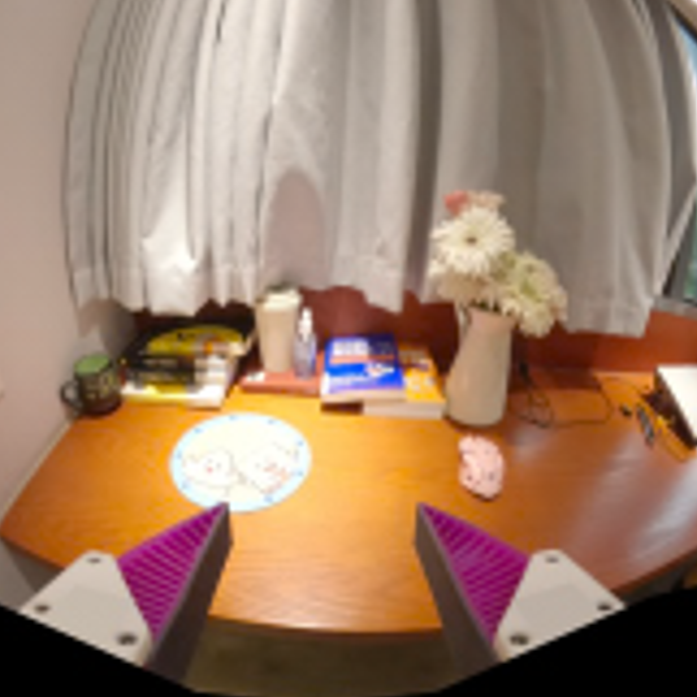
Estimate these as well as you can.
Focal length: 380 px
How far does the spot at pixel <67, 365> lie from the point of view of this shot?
56.4 cm
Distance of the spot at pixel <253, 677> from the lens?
78.1 cm
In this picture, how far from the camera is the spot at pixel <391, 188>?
54.8 cm
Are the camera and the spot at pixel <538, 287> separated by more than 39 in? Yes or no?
No
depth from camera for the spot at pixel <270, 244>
60.7 cm
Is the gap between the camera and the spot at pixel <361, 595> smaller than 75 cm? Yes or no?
Yes
